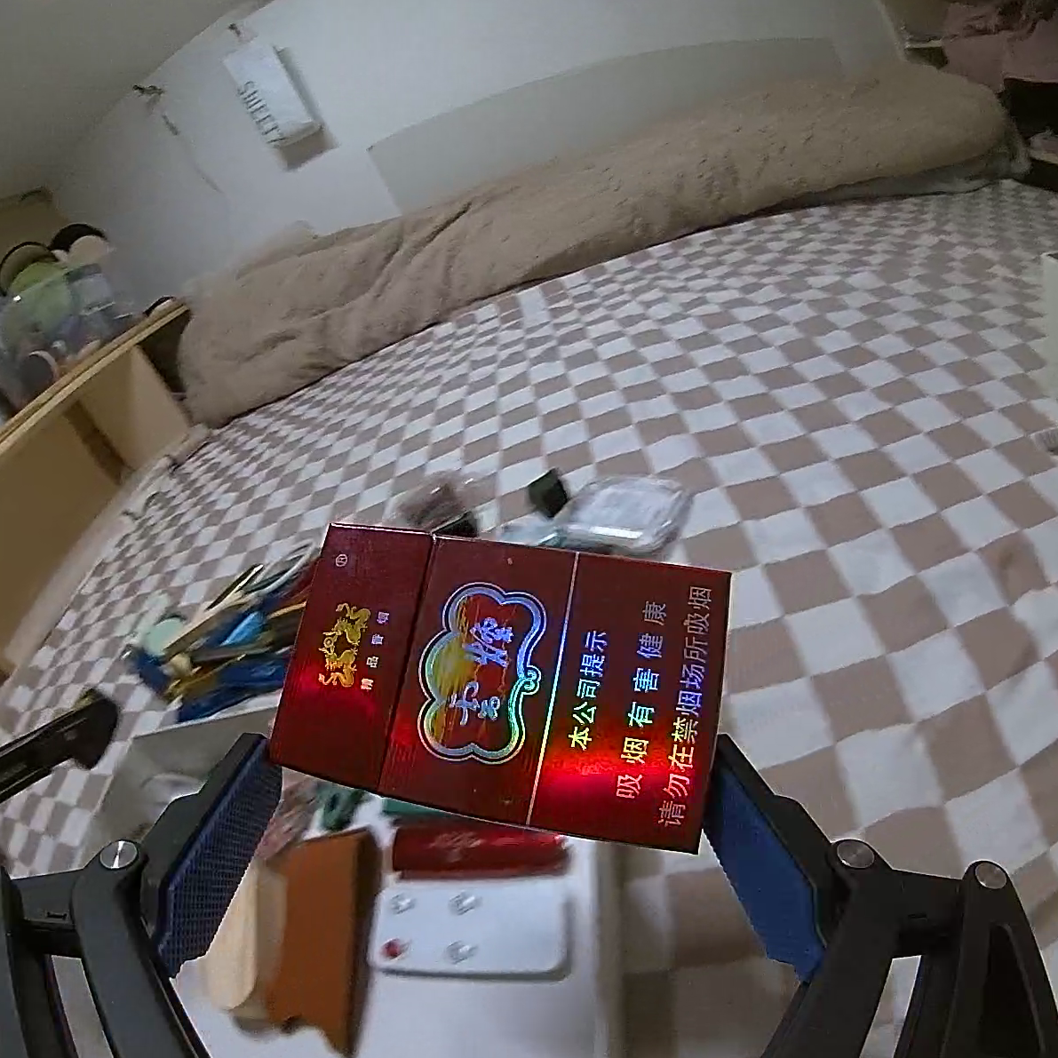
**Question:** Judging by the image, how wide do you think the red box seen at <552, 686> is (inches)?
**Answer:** around 2.1 inches

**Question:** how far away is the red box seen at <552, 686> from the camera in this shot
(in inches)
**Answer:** around 3.9 inches

